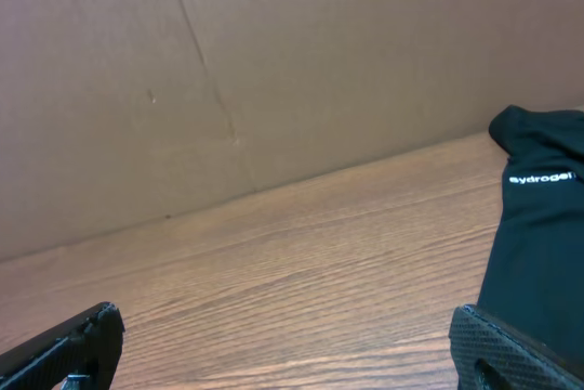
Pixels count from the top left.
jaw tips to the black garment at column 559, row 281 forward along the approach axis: 16 cm.
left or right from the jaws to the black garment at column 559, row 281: Right.
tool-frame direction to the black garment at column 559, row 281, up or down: Down.
